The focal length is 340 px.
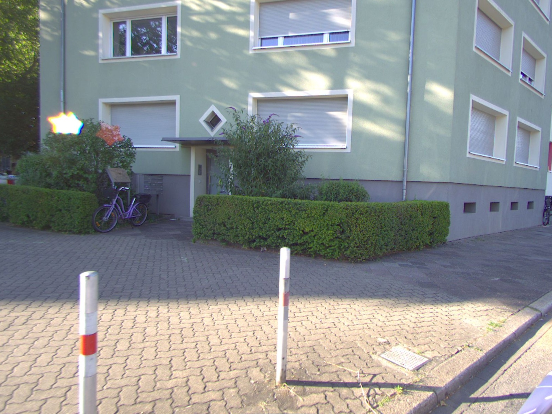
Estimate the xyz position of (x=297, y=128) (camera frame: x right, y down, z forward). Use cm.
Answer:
(54, -192, 861)

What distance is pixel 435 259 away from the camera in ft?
23.1

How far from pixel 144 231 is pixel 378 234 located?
18.4 ft

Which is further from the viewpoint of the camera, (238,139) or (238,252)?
(238,139)

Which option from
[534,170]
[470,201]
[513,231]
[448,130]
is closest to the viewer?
[448,130]

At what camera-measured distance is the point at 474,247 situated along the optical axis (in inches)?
337

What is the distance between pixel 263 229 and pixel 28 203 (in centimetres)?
600

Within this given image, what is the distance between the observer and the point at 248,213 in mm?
6851

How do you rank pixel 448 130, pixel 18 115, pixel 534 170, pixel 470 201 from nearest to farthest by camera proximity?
1. pixel 448 130
2. pixel 470 201
3. pixel 534 170
4. pixel 18 115

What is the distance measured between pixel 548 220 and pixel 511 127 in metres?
6.85

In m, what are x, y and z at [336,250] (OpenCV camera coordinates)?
(1.15, 0.79, 6.45)

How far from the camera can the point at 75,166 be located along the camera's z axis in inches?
337

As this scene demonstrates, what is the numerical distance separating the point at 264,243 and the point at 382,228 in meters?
2.35

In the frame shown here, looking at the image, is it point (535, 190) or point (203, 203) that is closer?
point (203, 203)

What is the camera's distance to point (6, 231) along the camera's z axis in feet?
26.2

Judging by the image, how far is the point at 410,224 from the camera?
293 inches

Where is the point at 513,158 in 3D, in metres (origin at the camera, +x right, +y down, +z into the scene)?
(8.40, -1.66, 11.90)

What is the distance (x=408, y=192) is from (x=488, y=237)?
10.1 ft

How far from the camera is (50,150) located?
8.93 metres

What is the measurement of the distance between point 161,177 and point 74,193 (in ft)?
11.3

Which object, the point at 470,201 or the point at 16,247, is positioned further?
the point at 470,201

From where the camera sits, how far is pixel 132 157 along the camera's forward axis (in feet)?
38.7

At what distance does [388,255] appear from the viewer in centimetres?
710
